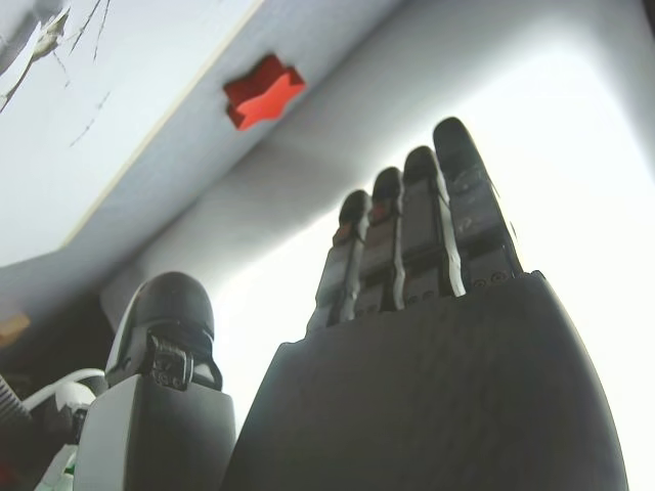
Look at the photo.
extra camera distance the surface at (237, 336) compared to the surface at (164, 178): 15.2 cm
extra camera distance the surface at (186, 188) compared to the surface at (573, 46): 9.0 cm
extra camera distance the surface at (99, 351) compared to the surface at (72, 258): 22.6 cm
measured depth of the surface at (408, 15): 26.6 cm
